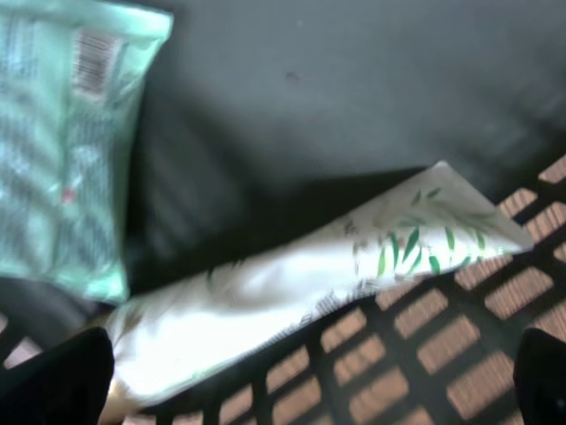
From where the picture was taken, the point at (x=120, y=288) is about 7.3 inches away.
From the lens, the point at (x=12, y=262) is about 6.8 inches away.
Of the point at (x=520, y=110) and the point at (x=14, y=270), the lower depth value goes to the point at (x=14, y=270).
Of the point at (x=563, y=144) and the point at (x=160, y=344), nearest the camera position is the point at (x=160, y=344).
